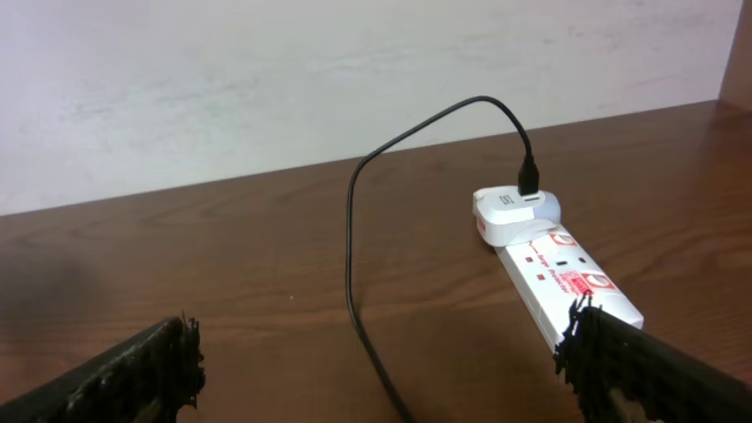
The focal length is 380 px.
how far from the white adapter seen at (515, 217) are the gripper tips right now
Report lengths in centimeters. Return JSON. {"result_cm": 27.9}
